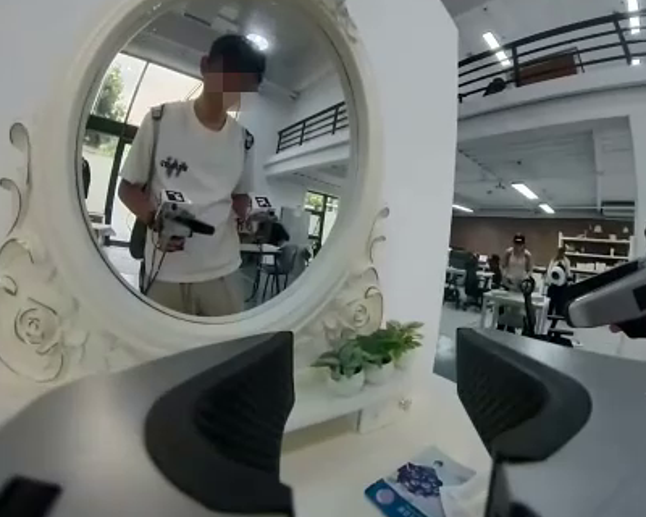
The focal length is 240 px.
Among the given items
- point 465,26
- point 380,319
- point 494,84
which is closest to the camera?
point 380,319

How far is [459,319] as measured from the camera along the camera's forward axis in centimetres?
373.3

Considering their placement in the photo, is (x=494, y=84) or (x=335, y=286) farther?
(x=494, y=84)

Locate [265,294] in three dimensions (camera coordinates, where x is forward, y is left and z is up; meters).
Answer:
(0.414, 0.094, -0.060)

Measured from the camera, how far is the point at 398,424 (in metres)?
0.418

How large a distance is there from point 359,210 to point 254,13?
41.4cm

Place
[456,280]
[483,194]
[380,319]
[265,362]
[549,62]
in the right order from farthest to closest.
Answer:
[456,280], [483,194], [549,62], [380,319], [265,362]

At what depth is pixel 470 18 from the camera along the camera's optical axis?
2.371m

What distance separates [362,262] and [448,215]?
1.404 ft

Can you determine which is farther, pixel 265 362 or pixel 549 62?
pixel 549 62

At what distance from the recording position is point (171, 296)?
33.9 centimetres

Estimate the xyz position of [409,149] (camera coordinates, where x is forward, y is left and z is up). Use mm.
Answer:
(554, -215, 279)

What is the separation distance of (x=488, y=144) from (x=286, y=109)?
3159 mm

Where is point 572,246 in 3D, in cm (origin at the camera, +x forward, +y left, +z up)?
(394.0, -580.7, 0.5)

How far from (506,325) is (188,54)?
157.06 inches

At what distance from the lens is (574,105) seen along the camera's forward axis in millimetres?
1211

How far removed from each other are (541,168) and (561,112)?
6.262 feet

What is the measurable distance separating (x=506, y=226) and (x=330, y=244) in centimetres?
558.3

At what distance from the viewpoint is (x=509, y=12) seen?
1.893 m

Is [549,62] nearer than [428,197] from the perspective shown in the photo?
No

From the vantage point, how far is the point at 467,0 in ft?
6.549

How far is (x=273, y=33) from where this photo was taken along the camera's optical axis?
328 mm

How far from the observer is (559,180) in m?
2.865
